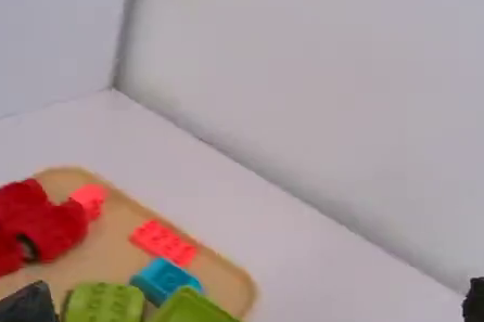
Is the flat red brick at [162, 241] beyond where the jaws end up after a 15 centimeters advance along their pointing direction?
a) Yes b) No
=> a
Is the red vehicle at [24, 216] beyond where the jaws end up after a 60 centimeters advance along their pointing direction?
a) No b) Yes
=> a
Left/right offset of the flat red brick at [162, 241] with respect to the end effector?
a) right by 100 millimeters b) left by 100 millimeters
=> b
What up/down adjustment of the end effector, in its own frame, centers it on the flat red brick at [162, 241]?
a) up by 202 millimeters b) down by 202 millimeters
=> b
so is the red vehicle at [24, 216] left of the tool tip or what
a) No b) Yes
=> b
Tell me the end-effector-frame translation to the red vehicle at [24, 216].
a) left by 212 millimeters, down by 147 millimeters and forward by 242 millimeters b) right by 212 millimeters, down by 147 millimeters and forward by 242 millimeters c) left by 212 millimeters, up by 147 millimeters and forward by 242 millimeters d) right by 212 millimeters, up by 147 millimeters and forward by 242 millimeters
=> a
